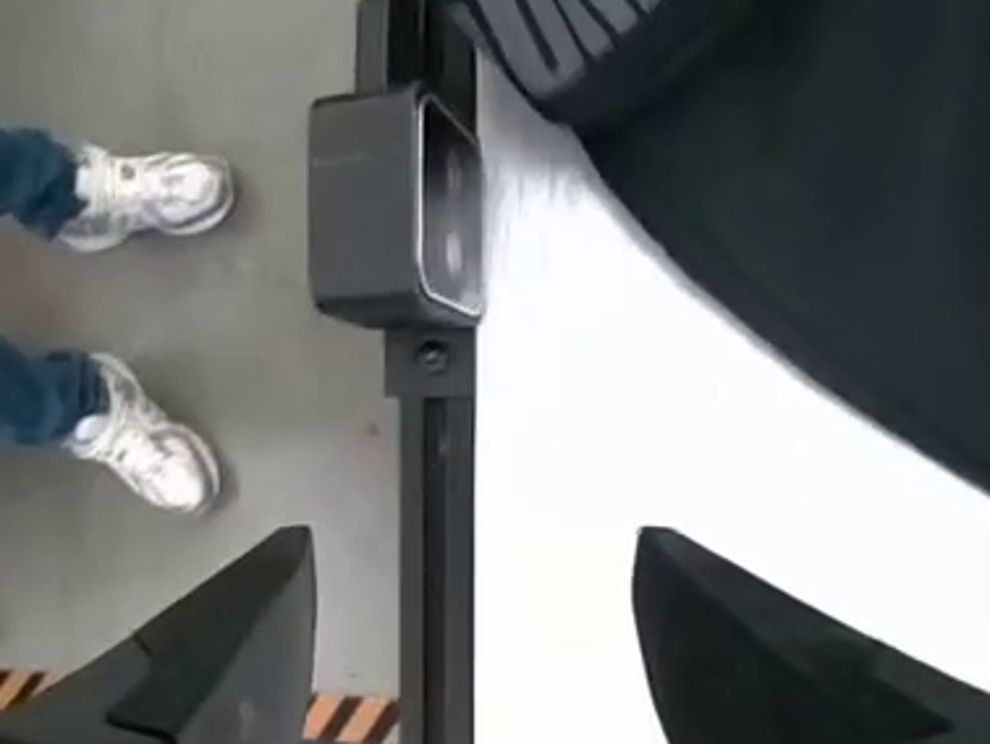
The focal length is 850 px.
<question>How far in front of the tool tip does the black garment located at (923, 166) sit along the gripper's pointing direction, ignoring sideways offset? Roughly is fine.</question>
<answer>10 centimeters</answer>
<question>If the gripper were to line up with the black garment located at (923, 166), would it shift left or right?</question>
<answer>right</answer>
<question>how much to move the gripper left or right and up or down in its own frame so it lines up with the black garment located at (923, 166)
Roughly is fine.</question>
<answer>right by 10 centimeters / up by 4 centimeters</answer>
